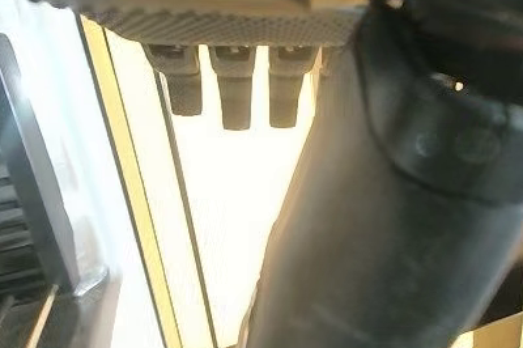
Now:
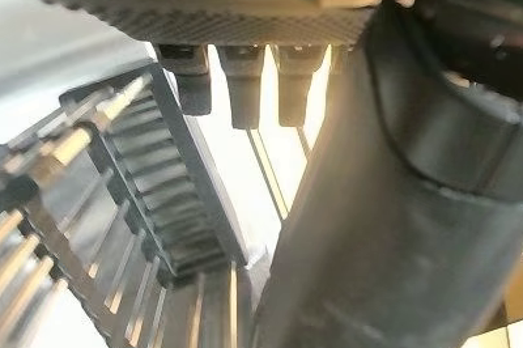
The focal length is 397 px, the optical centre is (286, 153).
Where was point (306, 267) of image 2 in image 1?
on the gripper
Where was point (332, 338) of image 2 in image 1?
on the gripper
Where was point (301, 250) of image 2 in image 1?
on the gripper
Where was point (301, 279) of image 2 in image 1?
on the gripper
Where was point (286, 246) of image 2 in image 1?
on the gripper
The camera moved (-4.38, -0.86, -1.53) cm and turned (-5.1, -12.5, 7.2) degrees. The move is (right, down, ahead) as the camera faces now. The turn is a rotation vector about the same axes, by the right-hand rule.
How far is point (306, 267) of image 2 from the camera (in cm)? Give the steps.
Same point in image 1: it moves with the camera, so can't triangulate
Estimated depth ~ 6.6 cm
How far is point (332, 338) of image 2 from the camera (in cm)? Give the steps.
Same point in image 1: it moves with the camera, so can't triangulate
Estimated depth ~ 6.6 cm
